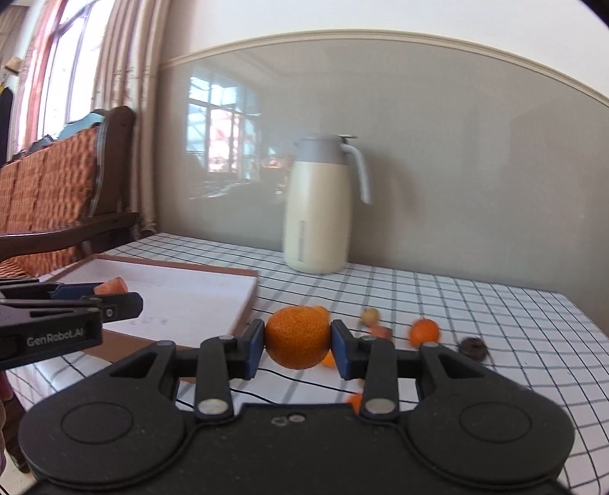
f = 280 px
What's the camera's distance to the surface at (x=277, y=200)?
A: 33.7 cm
B: 70.4 cm
B
Range to the surface at (x=195, y=165)?
A: 75.9 cm
B: 144.5 cm
A
Compute the norm of the vector from the surface at (x=274, y=190) to the surface at (x=277, y=200). [centimeters]
2.4 cm
Estimate the camera's range to the surface at (x=450, y=222).
A: 26.9 cm
B: 57.6 cm
B
Tell me whether the surface at (x=447, y=247) is closer to the camera than the surface at (x=274, y=190).
A: Yes
B: No
A
Camera distance of the surface at (x=322, y=293)?
A: 78.7 cm
B: 48.4 cm
B
How far back from the lens is the surface at (x=373, y=99)?
A: 56.1 cm
B: 158.9 cm
C: 94.4 cm
D: 267.6 cm
A
